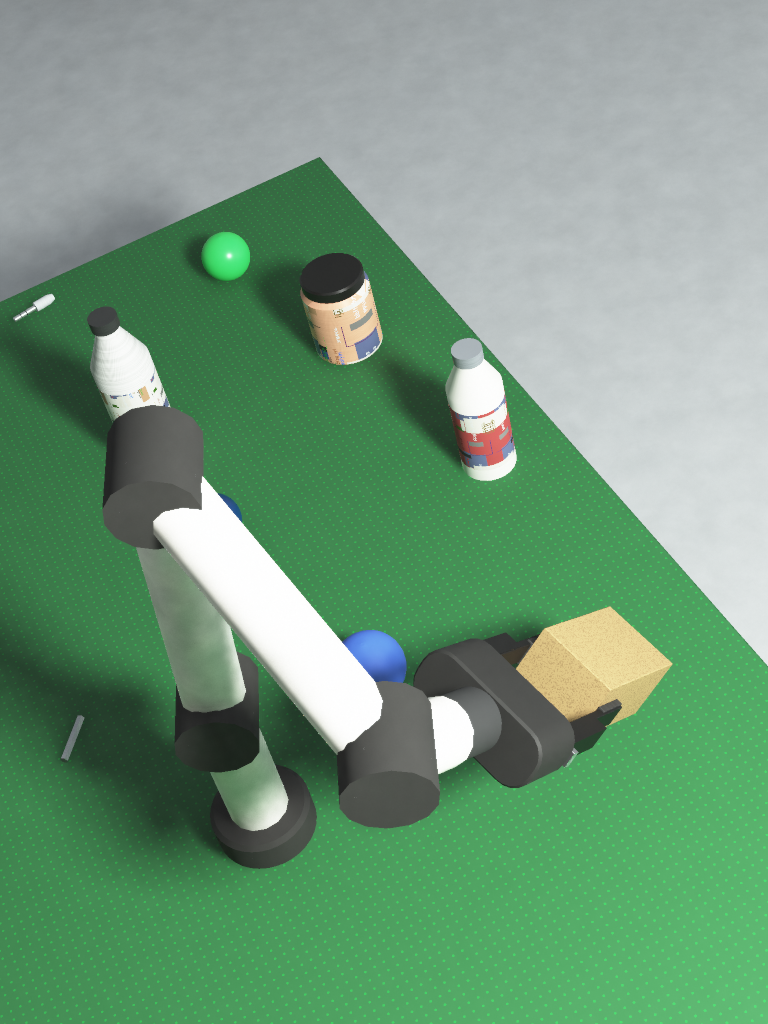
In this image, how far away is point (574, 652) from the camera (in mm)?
1347

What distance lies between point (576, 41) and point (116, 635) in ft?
6.843

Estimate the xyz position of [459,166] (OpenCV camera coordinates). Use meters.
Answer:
(0.139, -0.636, 3.179)

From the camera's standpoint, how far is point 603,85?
3264mm

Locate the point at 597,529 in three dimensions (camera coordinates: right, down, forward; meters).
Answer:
(0.206, 0.017, 1.665)

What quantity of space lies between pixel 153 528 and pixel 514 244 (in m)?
1.930

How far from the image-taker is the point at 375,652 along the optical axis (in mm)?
1533

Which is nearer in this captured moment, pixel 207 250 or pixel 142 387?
pixel 142 387

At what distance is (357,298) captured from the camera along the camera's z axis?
1.829 meters

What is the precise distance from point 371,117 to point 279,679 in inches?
92.50

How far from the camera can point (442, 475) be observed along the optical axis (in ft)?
5.748

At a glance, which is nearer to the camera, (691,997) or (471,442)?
(691,997)

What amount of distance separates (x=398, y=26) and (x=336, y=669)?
263.0 centimetres

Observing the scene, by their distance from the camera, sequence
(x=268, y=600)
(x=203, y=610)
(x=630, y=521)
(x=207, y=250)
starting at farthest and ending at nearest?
(x=207, y=250) > (x=630, y=521) > (x=203, y=610) > (x=268, y=600)

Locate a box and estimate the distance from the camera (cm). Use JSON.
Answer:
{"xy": [593, 665], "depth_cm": 134.5}

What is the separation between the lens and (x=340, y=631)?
1.640m

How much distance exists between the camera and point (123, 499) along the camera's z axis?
3.759ft

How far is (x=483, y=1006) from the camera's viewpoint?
1.357m
